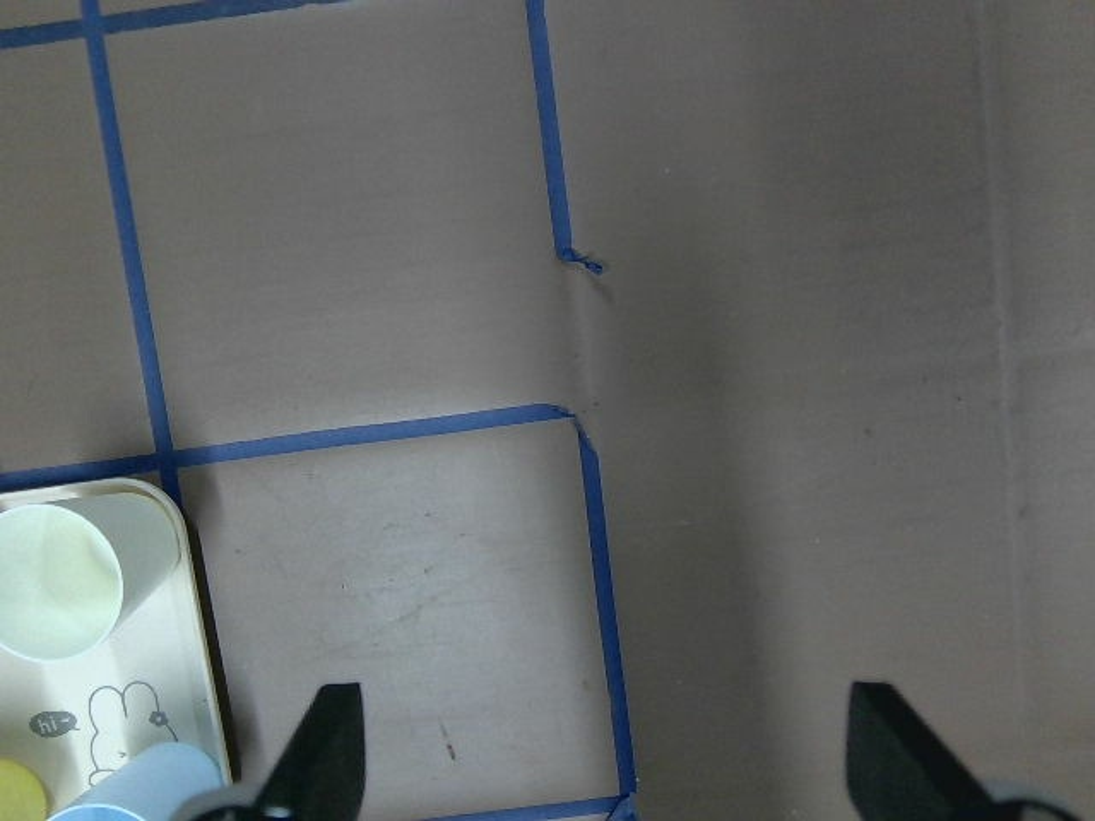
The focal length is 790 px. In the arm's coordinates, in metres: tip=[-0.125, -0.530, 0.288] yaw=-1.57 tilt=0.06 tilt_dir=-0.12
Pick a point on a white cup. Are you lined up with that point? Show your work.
White cup: pixel (81, 560)
Going straight down, the gripper lands at: (574, 487)
Offset right in the image ≈ -0.286 m
Offset up in the image ≈ -0.037 m
Image right, in the arm's axes = (cos(yaw), sin(yaw)) = (cos(-1.57), sin(-1.57)) = (0.001, -1.000)
Image up, in the arm's axes = (-sin(yaw), cos(yaw)) = (1.000, 0.001)
Move = offset right × image right + offset up × image up = -0.286 × (0.001, -1.000) + (-0.037) × (1.000, 0.001) = (-0.037, 0.286) m
Target = tip + move = (-0.125, -0.530) + (-0.037, 0.286) = (-0.162, -0.244) m
Distance to move = √((-0.037)² + 0.286²) = 0.288 m
Lined up (within 0.02 m)? 0.288 ≥ 0.02, so no
